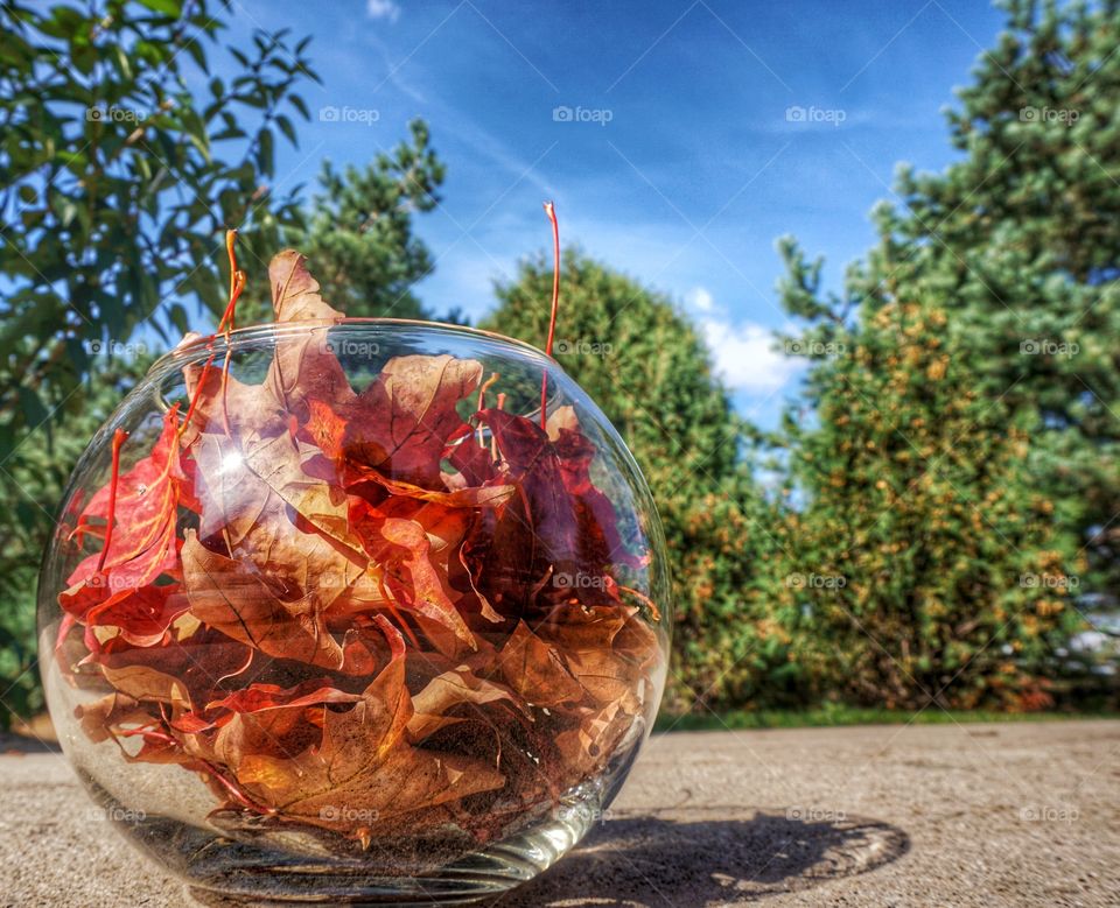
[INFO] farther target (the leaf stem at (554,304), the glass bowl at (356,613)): the leaf stem
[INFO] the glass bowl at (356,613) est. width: 0.19 metres
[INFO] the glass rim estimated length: 0.13 metres
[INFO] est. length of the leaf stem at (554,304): 0.08 metres
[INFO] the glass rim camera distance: 0.39 metres
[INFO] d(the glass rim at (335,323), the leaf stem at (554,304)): 0.08 metres
